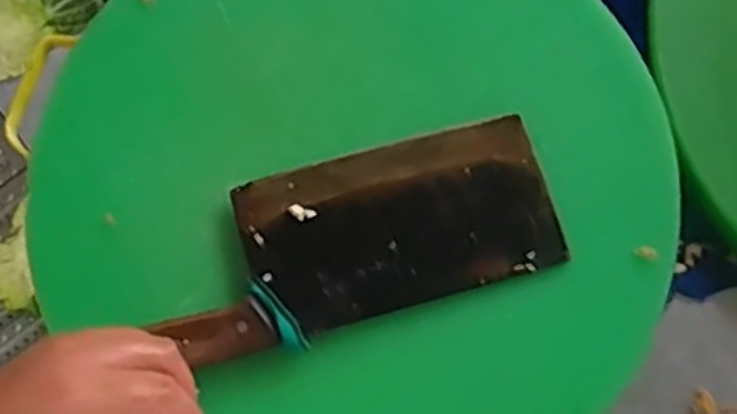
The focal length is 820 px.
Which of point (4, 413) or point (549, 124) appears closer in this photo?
point (4, 413)

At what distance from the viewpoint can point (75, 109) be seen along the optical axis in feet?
1.810

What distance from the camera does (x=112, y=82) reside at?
55.7 cm

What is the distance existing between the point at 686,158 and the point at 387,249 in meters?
0.209

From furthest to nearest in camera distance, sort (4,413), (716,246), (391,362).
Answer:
(716,246) > (391,362) > (4,413)

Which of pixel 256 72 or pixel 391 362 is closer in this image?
pixel 391 362

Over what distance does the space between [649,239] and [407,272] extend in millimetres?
152

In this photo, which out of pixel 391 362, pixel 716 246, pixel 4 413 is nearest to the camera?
pixel 4 413

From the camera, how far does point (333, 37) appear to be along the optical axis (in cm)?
56.5

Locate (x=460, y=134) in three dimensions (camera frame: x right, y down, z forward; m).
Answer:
(0.059, -0.047, 0.536)

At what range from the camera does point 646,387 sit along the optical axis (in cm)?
53.5

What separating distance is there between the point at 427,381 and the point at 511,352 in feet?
0.175

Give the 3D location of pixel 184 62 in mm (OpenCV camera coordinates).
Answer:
(-127, -99, 558)

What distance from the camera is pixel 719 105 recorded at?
1.818ft

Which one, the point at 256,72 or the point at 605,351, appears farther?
the point at 256,72

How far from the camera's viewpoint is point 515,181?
1.712 ft

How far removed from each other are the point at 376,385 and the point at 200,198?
0.166 meters

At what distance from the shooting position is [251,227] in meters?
0.509

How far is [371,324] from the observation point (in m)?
0.501

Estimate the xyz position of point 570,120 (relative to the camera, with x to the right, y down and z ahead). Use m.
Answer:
(0.130, -0.056, 0.536)

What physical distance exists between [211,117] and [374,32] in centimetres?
12.6

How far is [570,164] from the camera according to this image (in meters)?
0.531

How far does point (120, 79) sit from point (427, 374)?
0.285 metres
